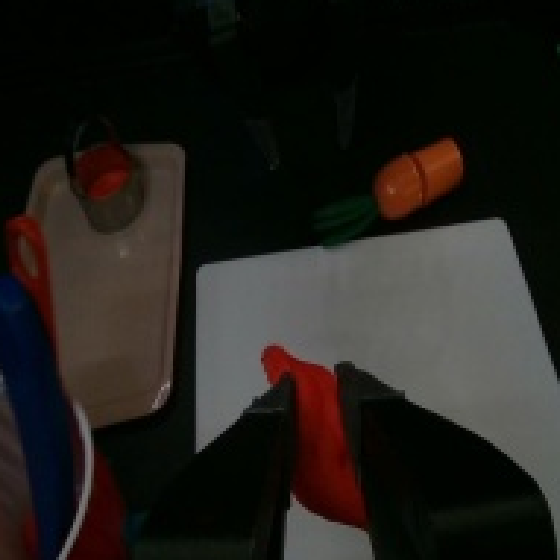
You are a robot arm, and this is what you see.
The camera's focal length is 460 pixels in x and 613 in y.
**Question:** From this vantage point, how far off is the spot at pixel (162, 238)? In mm, please.
**Answer:** 400

**Question:** From the camera's point of view, is the spot at pixel (441, 529) or the white mat located at (417, 379) farther away?
**Answer:** white mat located at (417, 379)

**Question:** Guess how far the spot at pixel (209, 555) is from the lens. In mm, please.
**Answer:** 69

